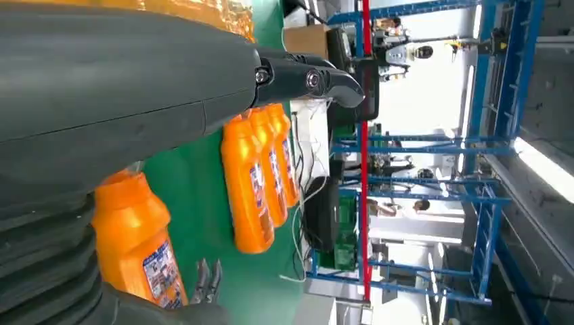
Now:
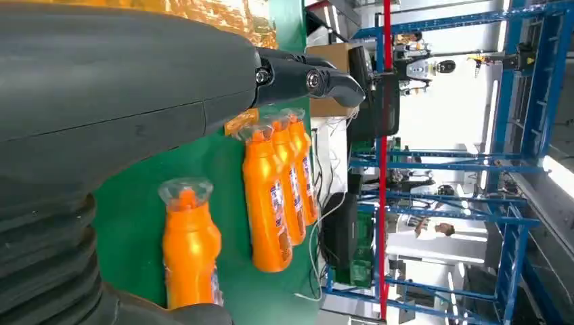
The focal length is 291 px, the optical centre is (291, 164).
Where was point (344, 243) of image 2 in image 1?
[326, 225]
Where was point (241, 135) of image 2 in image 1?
hidden
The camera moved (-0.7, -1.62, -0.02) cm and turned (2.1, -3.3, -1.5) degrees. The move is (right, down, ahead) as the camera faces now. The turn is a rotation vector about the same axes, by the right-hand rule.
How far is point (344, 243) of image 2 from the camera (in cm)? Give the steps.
Match in image 1: (326, 225)
Lens distortion: small
Corrected for the turn = (326, 225) rotated by (-2.1, 3.3, 1.5) degrees = (342, 238)
Shift in y = 238 − 243 = -5 px, too small to triangulate
Estimated depth ≈ 106.3 cm
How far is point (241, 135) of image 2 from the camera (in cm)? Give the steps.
Match in image 1: hidden, so can't triangulate
Estimated depth ≈ 51.9 cm
